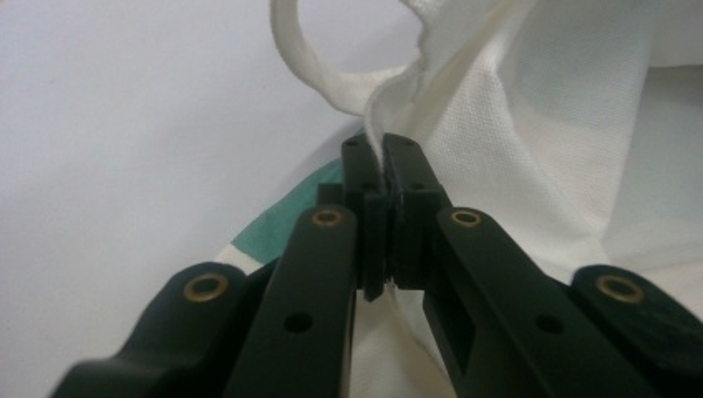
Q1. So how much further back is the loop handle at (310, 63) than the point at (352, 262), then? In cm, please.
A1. 7

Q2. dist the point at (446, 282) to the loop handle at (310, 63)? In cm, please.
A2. 10

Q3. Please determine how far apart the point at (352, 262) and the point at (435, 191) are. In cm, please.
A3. 3

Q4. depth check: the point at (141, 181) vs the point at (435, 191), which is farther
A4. point at (141, 181)

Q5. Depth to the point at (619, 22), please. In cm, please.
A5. 16

